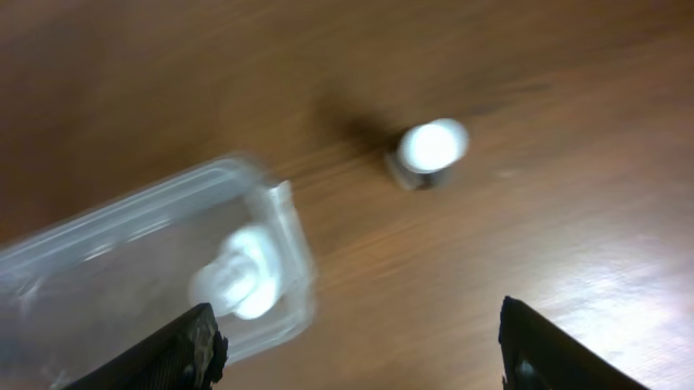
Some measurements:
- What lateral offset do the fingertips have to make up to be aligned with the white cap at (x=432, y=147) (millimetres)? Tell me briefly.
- 54 millimetres right, more or less.
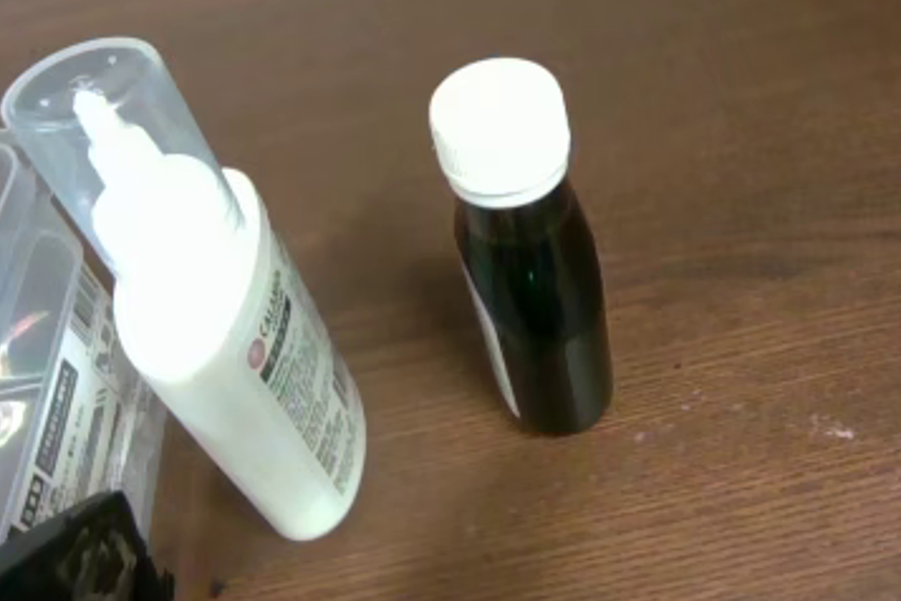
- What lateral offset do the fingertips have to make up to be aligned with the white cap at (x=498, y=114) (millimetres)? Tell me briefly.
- 8 millimetres left, more or less.
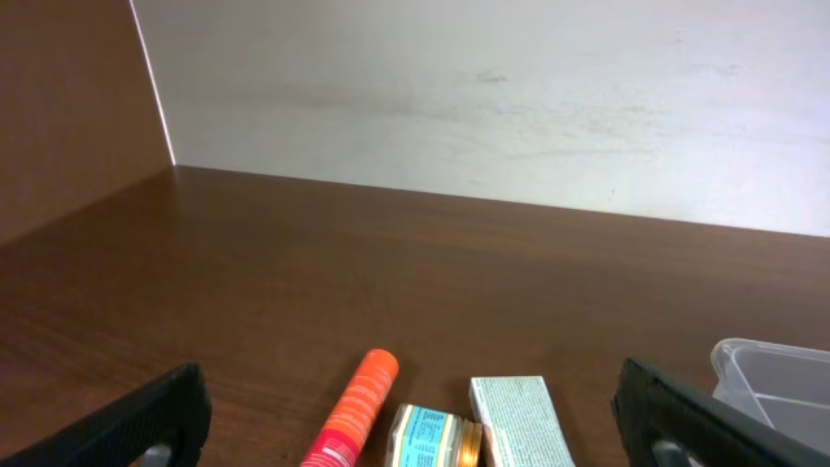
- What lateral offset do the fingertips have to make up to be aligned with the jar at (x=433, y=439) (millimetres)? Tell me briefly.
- 10 millimetres right, more or less.
